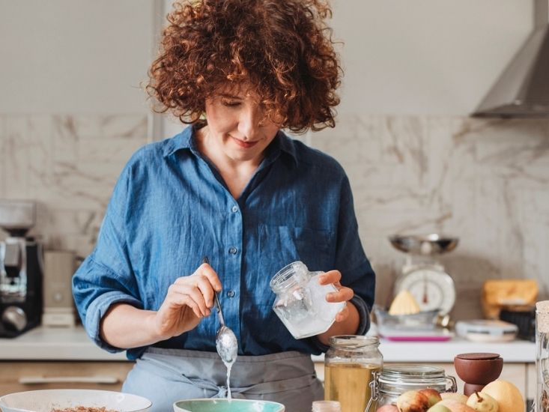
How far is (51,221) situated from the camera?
3409mm

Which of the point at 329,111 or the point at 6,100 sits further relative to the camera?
the point at 6,100

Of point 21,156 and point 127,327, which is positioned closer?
point 127,327

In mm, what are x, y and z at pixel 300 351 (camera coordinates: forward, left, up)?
(1741, -50, -277)

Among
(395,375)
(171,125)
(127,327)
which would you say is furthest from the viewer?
(171,125)

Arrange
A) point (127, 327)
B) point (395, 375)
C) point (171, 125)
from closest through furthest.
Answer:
point (395, 375), point (127, 327), point (171, 125)

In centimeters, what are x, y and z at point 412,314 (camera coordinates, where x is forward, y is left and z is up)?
(303, -45, -36)

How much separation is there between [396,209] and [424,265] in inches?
12.9

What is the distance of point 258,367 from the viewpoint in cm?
167

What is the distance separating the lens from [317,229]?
5.85 feet

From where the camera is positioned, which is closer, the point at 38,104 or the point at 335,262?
the point at 335,262

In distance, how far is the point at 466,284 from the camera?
3496 millimetres

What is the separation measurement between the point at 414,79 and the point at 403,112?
0.13 meters

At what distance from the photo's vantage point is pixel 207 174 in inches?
69.3

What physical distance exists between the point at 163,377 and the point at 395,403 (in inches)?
21.7

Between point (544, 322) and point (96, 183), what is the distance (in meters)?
2.38

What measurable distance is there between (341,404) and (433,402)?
20 centimetres

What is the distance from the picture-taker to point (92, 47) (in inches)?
134

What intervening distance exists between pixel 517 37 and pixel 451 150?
488 millimetres

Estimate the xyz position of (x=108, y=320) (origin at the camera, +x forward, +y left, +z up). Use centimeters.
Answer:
(167, 31, -21)

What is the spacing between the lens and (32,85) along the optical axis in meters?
3.40

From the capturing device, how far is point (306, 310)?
1.43 m

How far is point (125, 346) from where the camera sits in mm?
1663
